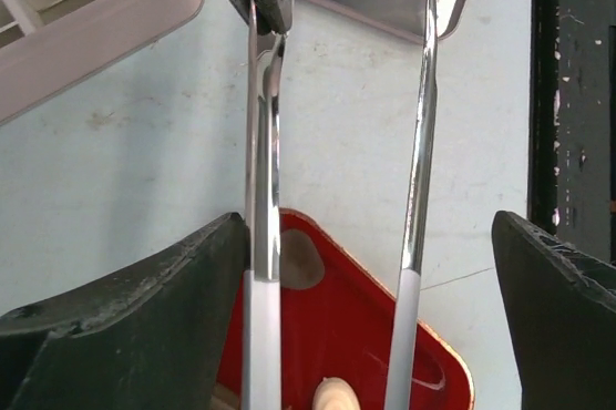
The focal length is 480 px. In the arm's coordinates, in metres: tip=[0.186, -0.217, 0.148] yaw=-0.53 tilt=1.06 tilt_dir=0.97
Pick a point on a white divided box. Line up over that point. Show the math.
White divided box: at (13, 9)
Going straight down, the gripper lands at: (342, 234)
Offset right in the picture ≈ -0.168 m
Offset up in the picture ≈ 0.109 m
Picture right, in the arm's axes = (cos(yaw), sin(yaw)) = (cos(-0.53), sin(-0.53)) = (0.863, -0.506)
Picture up, in the arm's axes = (-sin(yaw), cos(yaw)) = (0.506, 0.863)
Move = offset right · picture right + offset up · picture up = -0.168 · (0.863, -0.506) + 0.109 · (0.506, 0.863) = (-0.090, 0.179) m
New position = tip + move = (0.186, -0.217) + (-0.090, 0.179) = (0.096, -0.038) m
Distance to move = √((-0.090)² + 0.179²) = 0.200 m
Already lined up (within 0.02 m)? 0.200 ≥ 0.02, so no
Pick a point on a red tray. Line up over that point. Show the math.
Red tray: at (346, 341)
Going straight down, the gripper lands at: (342, 234)
Offset right in the picture ≈ 0.002 m
Offset up in the picture ≈ -0.063 m
Picture right, in the arm's axes = (cos(yaw), sin(yaw)) = (cos(-0.53), sin(-0.53)) = (0.863, -0.506)
Picture up, in the arm's axes = (-sin(yaw), cos(yaw)) = (0.506, 0.863)
Move = offset right · picture right + offset up · picture up = 0.002 · (0.863, -0.506) + (-0.063) · (0.506, 0.863) = (-0.030, -0.055) m
New position = tip + move = (0.186, -0.217) + (-0.030, -0.055) = (0.156, -0.272) m
Distance to move = √((-0.030)² + (-0.055)²) = 0.063 m
Already lined up (within 0.02 m)? 0.063 ≥ 0.02, so no
